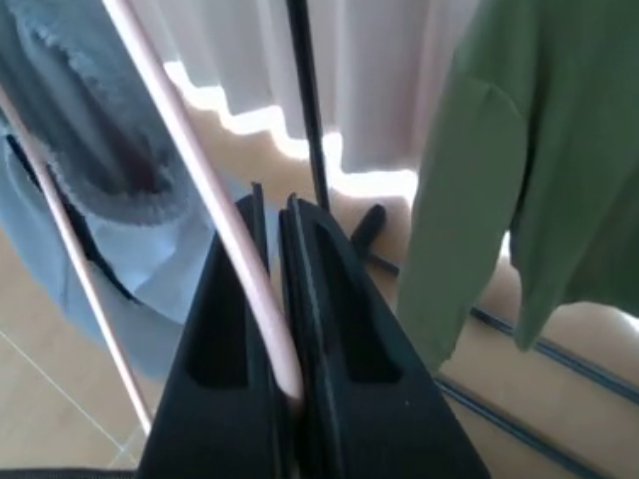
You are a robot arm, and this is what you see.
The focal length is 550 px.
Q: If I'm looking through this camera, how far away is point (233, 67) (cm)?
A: 115.9 cm, roughly.
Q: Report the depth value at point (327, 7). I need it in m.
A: Roughly 0.879 m.
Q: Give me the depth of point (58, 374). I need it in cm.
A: Around 122.1 cm.
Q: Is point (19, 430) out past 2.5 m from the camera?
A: No.
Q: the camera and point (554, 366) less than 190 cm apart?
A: Yes.
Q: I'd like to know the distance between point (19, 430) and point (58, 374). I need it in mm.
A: Around 148 mm.
